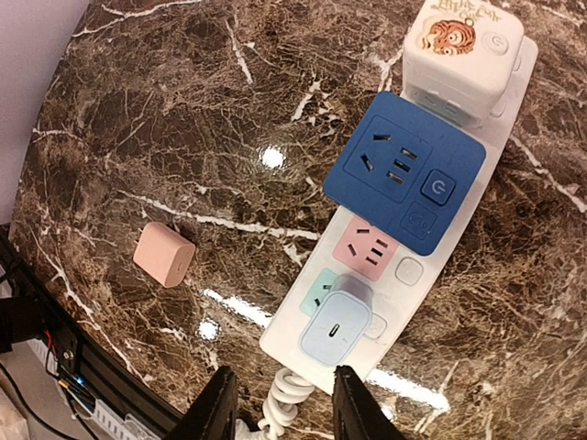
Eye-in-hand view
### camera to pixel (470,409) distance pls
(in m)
0.189m

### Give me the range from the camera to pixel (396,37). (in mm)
216mm

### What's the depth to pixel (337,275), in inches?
7.7in

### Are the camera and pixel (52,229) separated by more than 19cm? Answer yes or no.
Yes

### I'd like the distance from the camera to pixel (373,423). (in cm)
6.1cm

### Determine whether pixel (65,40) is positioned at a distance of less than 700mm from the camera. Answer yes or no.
Yes

